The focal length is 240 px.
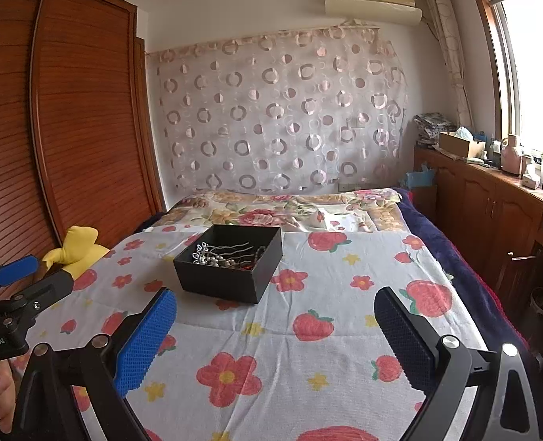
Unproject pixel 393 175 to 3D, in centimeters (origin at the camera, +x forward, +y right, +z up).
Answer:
(202.7, 112.0, 41.5)

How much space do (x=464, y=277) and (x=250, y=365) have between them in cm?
77.8

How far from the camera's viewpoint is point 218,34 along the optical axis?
1713 millimetres

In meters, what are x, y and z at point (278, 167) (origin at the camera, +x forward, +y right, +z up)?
(2.160, 0.065, 0.476)

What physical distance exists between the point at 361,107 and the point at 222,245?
1.932 meters

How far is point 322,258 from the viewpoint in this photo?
0.402 m

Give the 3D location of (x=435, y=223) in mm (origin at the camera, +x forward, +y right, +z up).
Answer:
(1610, 1288, -20)

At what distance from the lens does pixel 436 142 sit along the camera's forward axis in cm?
160.1

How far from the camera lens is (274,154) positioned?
2.117 meters

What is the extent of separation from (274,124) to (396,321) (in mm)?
2114

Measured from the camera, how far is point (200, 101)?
197.3 centimetres

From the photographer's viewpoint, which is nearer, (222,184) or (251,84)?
(251,84)

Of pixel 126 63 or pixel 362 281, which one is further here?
pixel 126 63

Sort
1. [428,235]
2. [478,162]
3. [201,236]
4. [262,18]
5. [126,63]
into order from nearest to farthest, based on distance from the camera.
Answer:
[201,236], [428,235], [126,63], [478,162], [262,18]

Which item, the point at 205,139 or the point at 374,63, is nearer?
the point at 374,63

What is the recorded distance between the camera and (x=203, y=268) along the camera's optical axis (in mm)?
312

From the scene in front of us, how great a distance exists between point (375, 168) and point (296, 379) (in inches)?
83.74

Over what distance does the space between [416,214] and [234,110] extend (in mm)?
1679

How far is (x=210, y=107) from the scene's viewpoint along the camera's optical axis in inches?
78.35

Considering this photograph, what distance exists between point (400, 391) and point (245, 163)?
7.054 feet

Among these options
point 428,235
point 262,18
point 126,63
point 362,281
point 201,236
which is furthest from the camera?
point 262,18

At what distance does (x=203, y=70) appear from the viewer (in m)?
1.850

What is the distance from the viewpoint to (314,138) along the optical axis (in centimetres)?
201.8
